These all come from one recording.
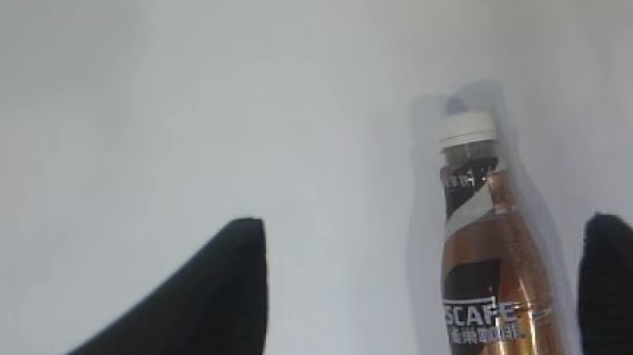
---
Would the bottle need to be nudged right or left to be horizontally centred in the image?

Left.

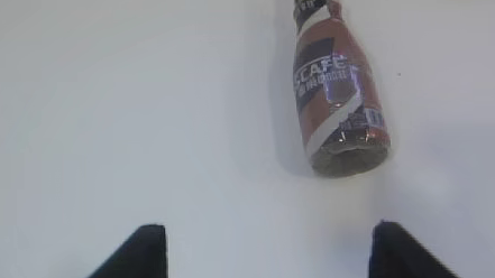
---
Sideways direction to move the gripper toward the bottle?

Right.

